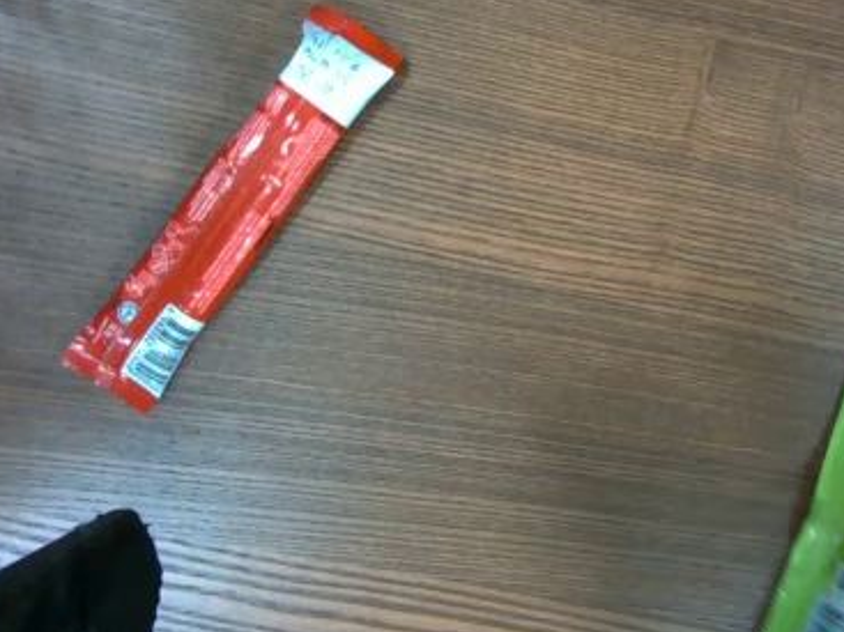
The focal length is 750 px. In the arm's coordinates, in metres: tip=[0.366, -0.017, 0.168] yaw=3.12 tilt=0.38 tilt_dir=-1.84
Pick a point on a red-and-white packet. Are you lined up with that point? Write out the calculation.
Red-and-white packet: pixel (129, 345)
Going straight down, the gripper lands at: (482, 336)
Offset right in the image ≈ -0.120 m
Offset up in the image ≈ -0.002 m
Image right, in the arm's axes = (cos(yaw), sin(yaw)) = (cos(3.12), sin(3.12)) = (-1.000, 0.022)
Image up, in the arm's axes = (-sin(yaw), cos(yaw)) = (-0.022, -1.000)
Move = offset right * image right + offset up * image up = -0.120 * (-1.000, 0.022) + (-0.002) * (-0.022, -1.000) = (0.120, -0.001) m
Goal = tip + move = (0.366, -0.017) + (0.120, -0.001) = (0.486, -0.018) m
Length of the move = sqrt(0.120^2 + (-0.001)^2) = 0.120 m
Lined up (within 0.02 m)? 0.120 >= 0.02, so no
